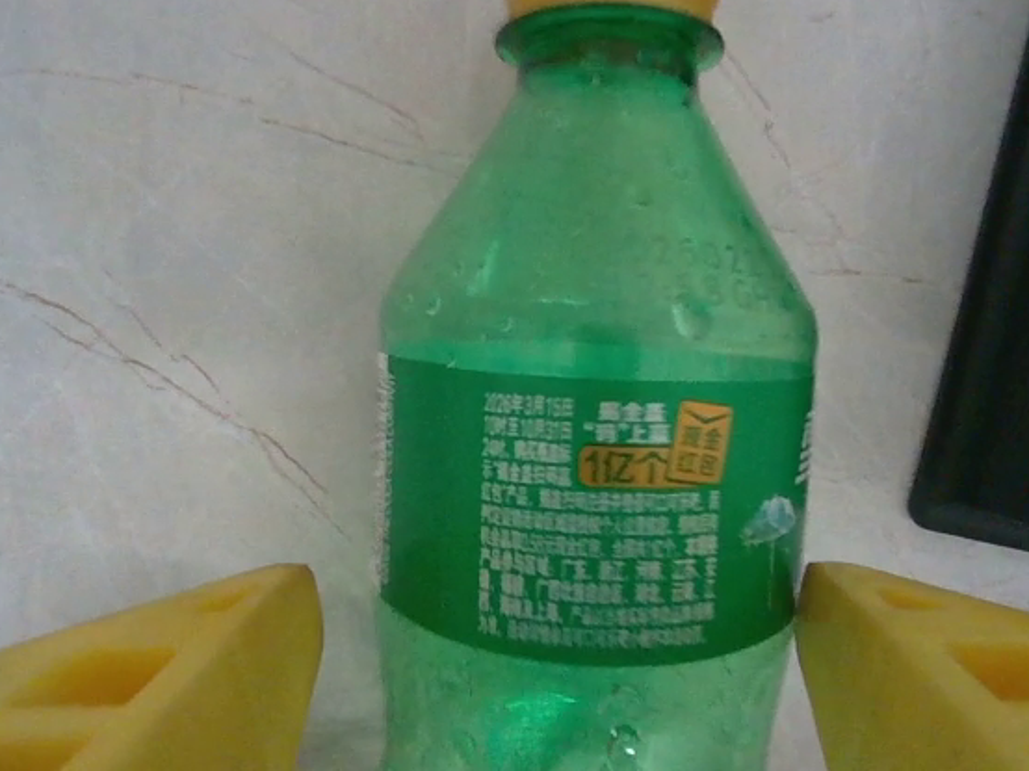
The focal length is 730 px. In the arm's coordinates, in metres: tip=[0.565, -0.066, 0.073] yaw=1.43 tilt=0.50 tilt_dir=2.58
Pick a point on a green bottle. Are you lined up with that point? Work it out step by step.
Green bottle: pixel (589, 437)
Going straight down, the gripper lands at: (558, 603)
Error right in the image ≈ 0.000 m
Error up in the image ≈ 0.023 m
Image right, in the arm's axes = (cos(yaw), sin(yaw)) = (cos(1.43), sin(1.43)) = (0.140, 0.990)
Image up, in the arm's axes = (-sin(yaw), cos(yaw)) = (-0.990, 0.140)
Move = error right × image right + error up × image up = 0.000 × (0.140, 0.990) + 0.023 × (-0.990, 0.140) = (-0.023, 0.003) m
Target = tip + move = (0.565, -0.066) + (-0.023, 0.003) = (0.542, -0.063) m
Distance to move = √((-0.023)² + 0.003²) = 0.023 m
Lined up (within 0.02 m)? 0.023 ≥ 0.02, so no
